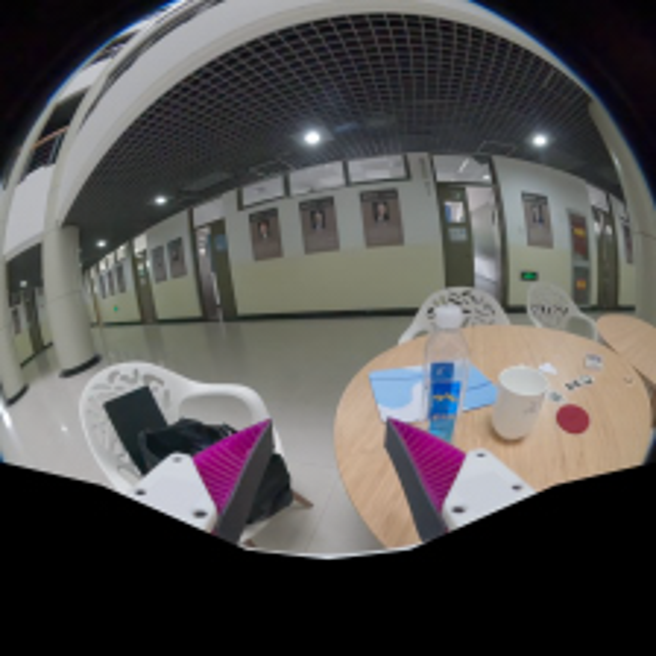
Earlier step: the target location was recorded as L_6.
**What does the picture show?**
A fisheye view of an indoor hall with white chairs, a round wooden table holding a bottle and a cup, and portraits along the wall.

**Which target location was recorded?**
L_6

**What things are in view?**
Tables, chairs, bottle, cup, black bag, wall portraits, doors

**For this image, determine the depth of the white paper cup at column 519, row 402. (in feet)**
roughly 0.9 feet

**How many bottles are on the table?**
One

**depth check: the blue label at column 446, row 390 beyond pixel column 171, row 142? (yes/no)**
no

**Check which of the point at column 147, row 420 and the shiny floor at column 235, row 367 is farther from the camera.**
the shiny floor

